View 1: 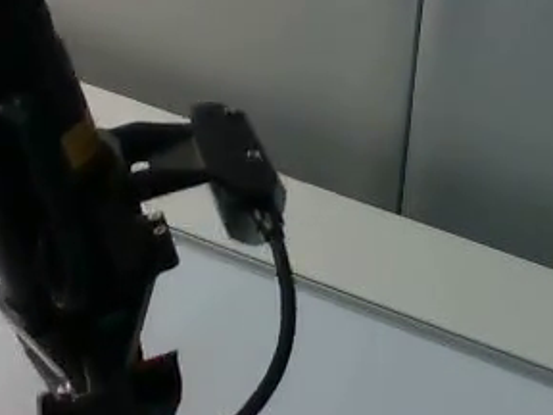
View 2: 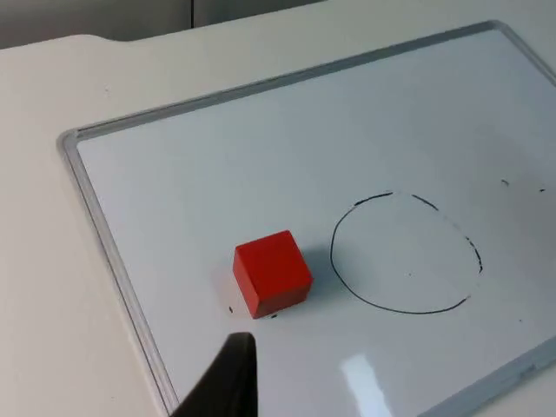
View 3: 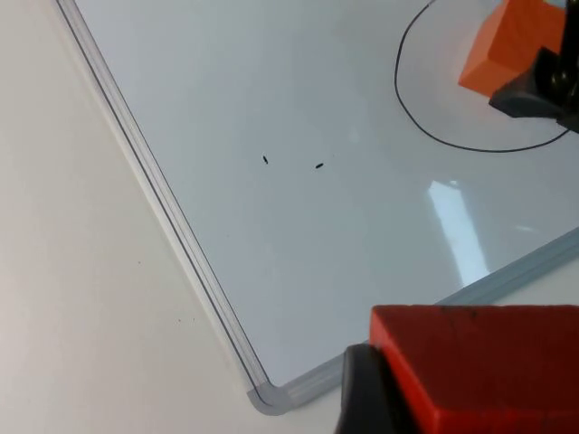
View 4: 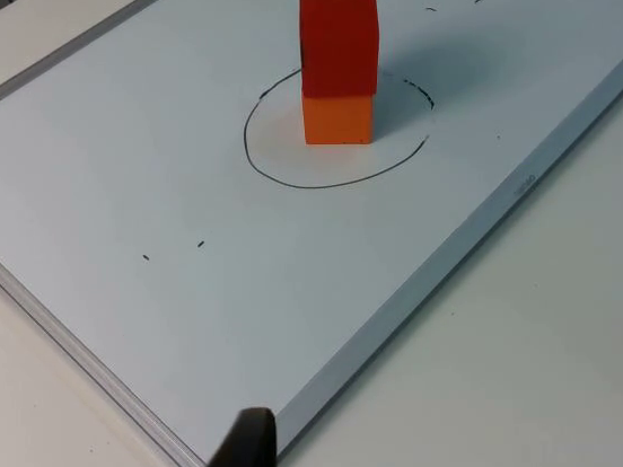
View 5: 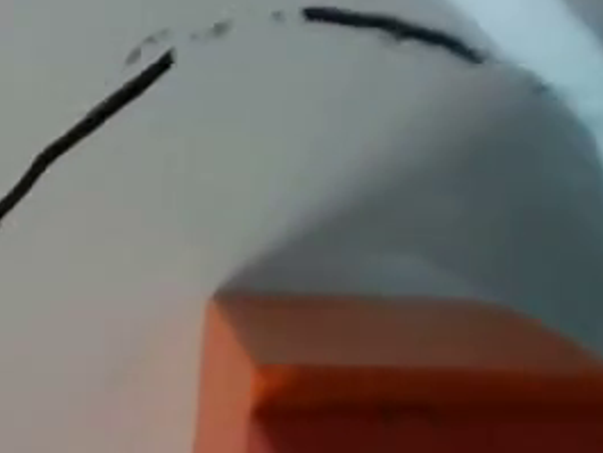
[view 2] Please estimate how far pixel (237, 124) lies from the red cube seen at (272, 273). My estimate is 20.7 cm.
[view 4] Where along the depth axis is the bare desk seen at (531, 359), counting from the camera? 41.0 cm.
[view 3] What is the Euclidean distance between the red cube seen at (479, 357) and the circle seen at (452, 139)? The distance is about 32.1 cm.
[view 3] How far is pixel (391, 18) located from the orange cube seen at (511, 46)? About 9.3 cm, straight-line.
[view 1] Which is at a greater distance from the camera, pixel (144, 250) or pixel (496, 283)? Pixel (496, 283) is more distant.
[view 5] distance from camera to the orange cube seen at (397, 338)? Around 19.1 cm.
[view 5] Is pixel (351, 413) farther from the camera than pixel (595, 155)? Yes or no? no
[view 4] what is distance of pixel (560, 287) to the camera About 43.9 cm from the camera.
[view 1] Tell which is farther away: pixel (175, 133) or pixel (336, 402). My answer is pixel (336, 402).
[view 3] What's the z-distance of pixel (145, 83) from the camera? 39.4 cm or so.
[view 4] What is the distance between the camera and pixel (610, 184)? The depth is 48.6 cm.
